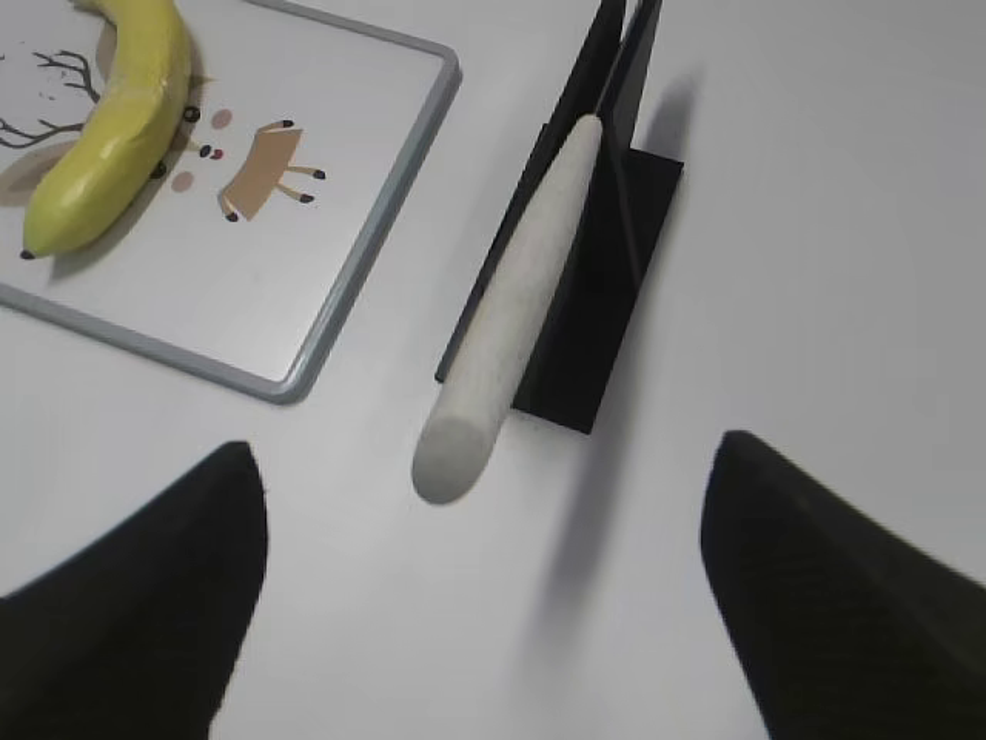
Seen from the camera, does reaching the pale handle seen at (478,393) from its right put the hand between the banana seen at (103,170) and the pale handle seen at (478,393)?
no

To move the banana seen at (103,170) closer to the middle of the picture, which way would it have to go, right or left?
right

If you index the photo as a matrix with rows counted from the top, does the pale handle seen at (478,393) sit in a later row than the banana seen at (103,170)?
yes

Rotating the picture 90 degrees counterclockwise, which would sit farther right, the pale handle seen at (478,393) or the banana seen at (103,170)?
the pale handle

